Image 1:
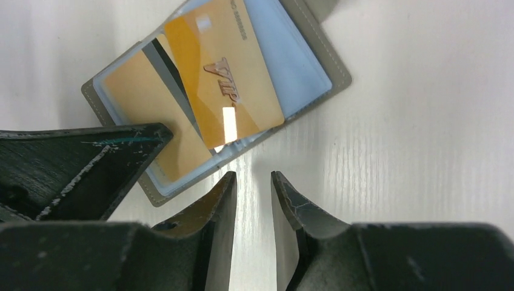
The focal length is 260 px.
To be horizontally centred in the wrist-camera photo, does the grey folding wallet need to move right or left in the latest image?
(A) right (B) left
(A) right
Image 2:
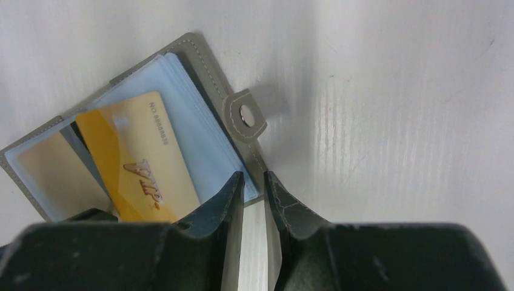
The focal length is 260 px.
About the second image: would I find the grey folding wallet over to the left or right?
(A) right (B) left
(B) left
